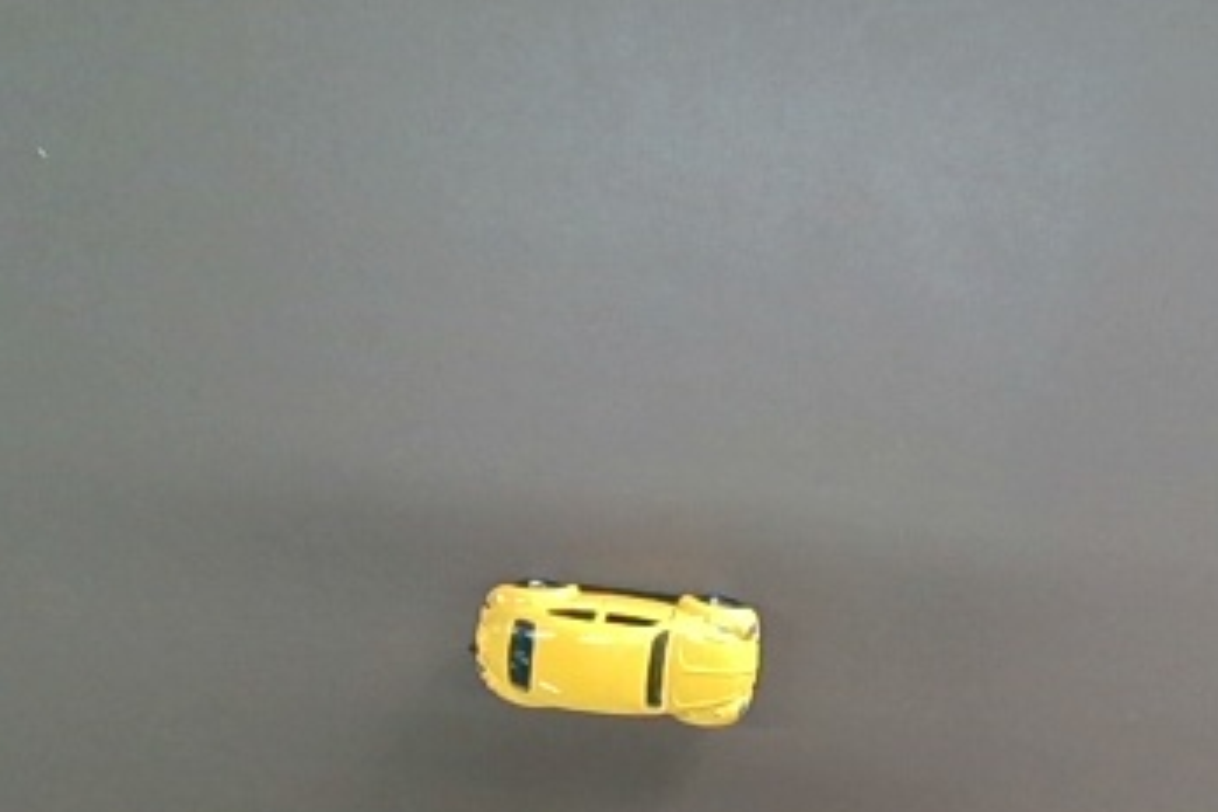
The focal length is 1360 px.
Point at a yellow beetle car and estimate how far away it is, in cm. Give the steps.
Pixel: (558, 649)
Endpoints: (473, 642), (756, 664)
Size in pixels = √((756 − 473)² + (664 − 642)²) = 284 px
Real size ≈ 10.5 cm
Distance = focal length × real size / size in pixels = 1360 × 10.5 / 284 = 50.3 cm
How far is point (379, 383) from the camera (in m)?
0.506
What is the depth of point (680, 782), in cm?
53.9
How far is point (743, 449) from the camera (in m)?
0.518
